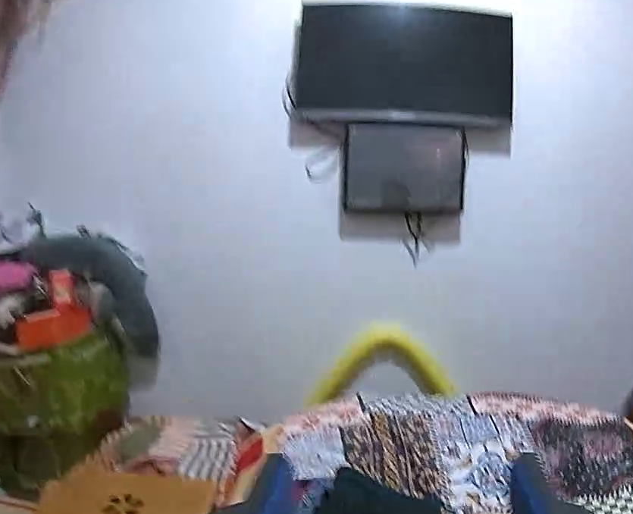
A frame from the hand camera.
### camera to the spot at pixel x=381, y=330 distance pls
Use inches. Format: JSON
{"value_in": 63.8}

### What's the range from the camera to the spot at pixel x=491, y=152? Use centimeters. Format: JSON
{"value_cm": 151.6}

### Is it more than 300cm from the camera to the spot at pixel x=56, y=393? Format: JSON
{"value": false}

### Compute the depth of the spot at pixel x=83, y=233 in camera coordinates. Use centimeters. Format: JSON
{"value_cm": 154.3}

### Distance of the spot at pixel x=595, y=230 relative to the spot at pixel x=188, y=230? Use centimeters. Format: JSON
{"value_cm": 148.1}

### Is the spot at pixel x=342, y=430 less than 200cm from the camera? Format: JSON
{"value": true}

